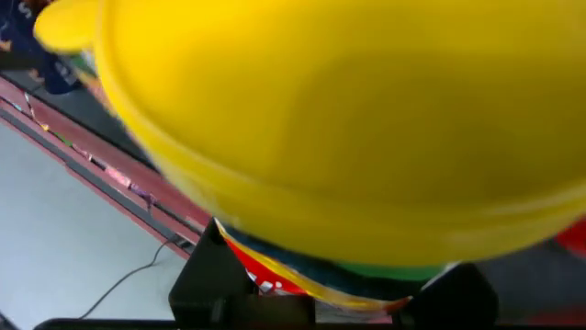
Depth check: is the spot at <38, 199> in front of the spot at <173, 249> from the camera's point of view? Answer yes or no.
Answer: no
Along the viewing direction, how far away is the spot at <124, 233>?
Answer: 1.36 m from the camera.
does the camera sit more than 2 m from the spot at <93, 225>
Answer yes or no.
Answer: no
